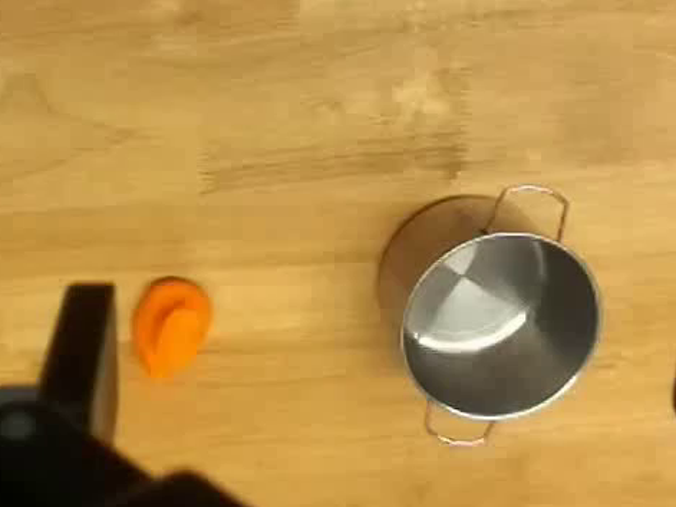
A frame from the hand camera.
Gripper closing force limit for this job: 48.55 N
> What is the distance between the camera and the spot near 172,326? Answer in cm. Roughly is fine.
approx. 54 cm
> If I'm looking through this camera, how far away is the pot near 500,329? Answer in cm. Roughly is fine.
approx. 58 cm
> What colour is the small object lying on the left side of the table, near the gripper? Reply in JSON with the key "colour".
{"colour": "orange"}
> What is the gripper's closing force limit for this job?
The gripper's closing force limit is 48.55 N.
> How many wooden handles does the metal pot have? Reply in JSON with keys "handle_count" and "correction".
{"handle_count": 2, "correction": "The handles are metal wire loops, not wooden."}
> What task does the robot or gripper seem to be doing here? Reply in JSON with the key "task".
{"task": "probably picking up the small object on the table and placing it in the metal pot"}
